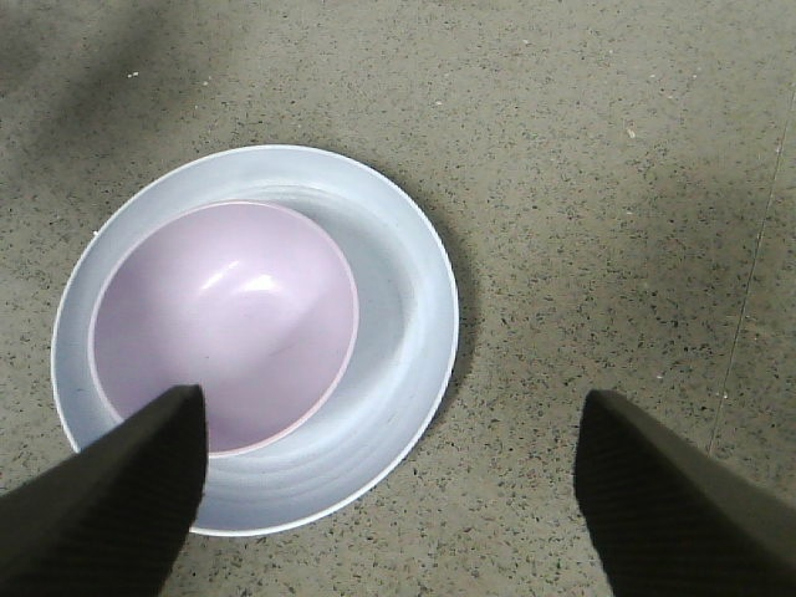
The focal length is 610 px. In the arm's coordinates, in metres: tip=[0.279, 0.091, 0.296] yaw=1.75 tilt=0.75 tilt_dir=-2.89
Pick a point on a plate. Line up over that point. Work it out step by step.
Plate: pixel (275, 488)
Spot straight below the gripper: (415, 487)
Offset right in the picture ~ -0.070 m
Offset up in the picture ~ -0.001 m
Picture right, in the arm's axes = (cos(yaw), sin(yaw)) = (cos(1.75), sin(1.75)) = (-0.178, 0.984)
Picture up, in the arm's axes = (-sin(yaw), cos(yaw)) = (-0.984, -0.178)
Move = offset right * picture right + offset up * picture up = -0.070 * (-0.178, 0.984) + (-0.001) * (-0.984, -0.178) = (0.013, -0.069) m
New position = tip + move = (0.279, 0.091) + (0.013, -0.069) = (0.292, 0.022) m
Distance to move = sqrt(0.013**2 + (-0.069)**2) = 0.070 m
Already lined up (within 0.02 m)? 0.070 >= 0.02, so no
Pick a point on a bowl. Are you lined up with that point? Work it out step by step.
Bowl: pixel (233, 299)
Spot straight below the gripper: (415, 487)
Offset right in the picture ~ -0.107 m
Offset up in the picture ~ 0.103 m
Picture right, in the arm's axes = (cos(yaw), sin(yaw)) = (cos(1.75), sin(1.75)) = (-0.178, 0.984)
Picture up, in the arm's axes = (-sin(yaw), cos(yaw)) = (-0.984, -0.178)
Move = offset right * picture right + offset up * picture up = -0.107 * (-0.178, 0.984) + 0.103 * (-0.984, -0.178) = (-0.082, -0.124) m
New position = tip + move = (0.279, 0.091) + (-0.082, -0.124) = (0.197, -0.033) m
Distance to move = sqrt((-0.082)**2 + (-0.124)**2) = 0.149 m
Lined up (within 0.02 m)? 0.149 >= 0.02, so no
